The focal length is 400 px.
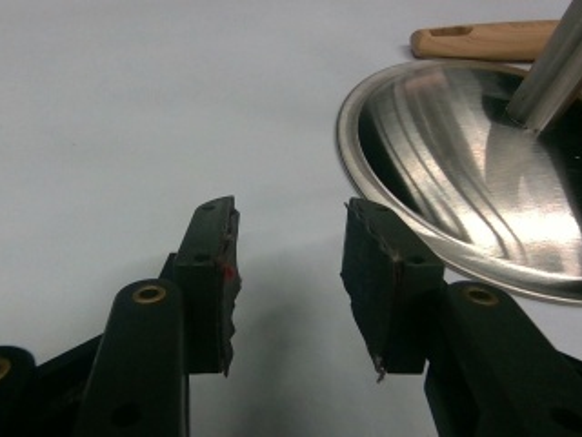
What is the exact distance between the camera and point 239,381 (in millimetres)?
111

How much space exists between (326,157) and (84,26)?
0.176 metres

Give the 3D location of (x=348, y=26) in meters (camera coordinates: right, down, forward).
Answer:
(0.035, -0.120, 0.250)

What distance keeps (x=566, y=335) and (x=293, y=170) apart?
4.25 inches

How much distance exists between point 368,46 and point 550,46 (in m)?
0.105

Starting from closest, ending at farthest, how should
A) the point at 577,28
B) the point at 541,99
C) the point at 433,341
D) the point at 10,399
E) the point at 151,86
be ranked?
the point at 10,399 → the point at 433,341 → the point at 577,28 → the point at 541,99 → the point at 151,86

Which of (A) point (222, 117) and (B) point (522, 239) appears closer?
(B) point (522, 239)

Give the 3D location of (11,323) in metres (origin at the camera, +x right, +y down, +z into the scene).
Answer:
(-0.086, 0.032, 0.113)

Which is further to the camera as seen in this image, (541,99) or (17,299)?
(541,99)

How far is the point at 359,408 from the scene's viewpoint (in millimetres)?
110

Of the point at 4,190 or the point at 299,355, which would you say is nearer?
the point at 299,355

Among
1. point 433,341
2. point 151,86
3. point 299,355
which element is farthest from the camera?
point 151,86

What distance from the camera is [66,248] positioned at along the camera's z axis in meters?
0.132

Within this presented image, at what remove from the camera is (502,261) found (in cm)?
14.3

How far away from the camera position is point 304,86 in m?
0.205

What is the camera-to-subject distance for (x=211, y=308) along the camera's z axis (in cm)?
6.9

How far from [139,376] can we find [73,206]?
117mm

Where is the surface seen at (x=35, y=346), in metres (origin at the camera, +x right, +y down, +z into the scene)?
(-0.076, 0.038, 0.110)

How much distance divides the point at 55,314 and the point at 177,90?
12.4cm

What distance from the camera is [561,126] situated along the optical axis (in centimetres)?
18.5

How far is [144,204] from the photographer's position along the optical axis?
147 mm

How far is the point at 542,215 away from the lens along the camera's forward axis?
0.517 feet

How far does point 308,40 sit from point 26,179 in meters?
0.170
